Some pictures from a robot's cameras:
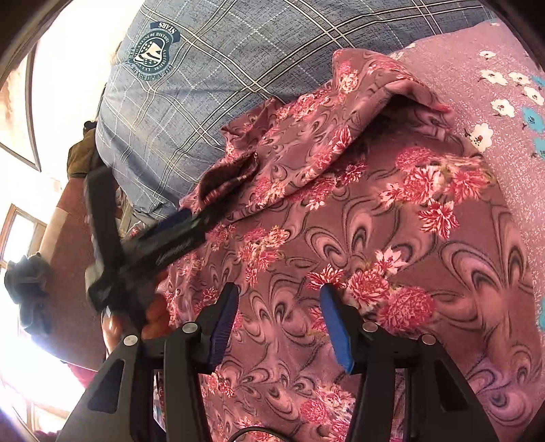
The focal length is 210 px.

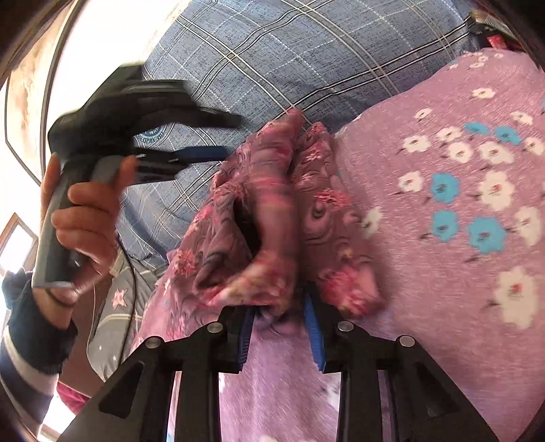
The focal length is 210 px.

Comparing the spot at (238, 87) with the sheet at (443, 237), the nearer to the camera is the sheet at (443, 237).
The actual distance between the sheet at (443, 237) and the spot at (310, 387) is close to 10.0 cm.
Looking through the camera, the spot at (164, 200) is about 50.7 cm away.
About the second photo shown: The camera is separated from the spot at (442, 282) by 7.1 cm.
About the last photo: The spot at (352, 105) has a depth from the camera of 26.1 cm.
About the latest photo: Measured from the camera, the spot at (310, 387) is 8.4 cm away.
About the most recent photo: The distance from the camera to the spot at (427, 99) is 13.3 cm.
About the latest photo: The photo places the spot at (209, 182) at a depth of 42.8 cm.
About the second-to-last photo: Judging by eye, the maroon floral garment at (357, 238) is 11.2 cm from the camera.
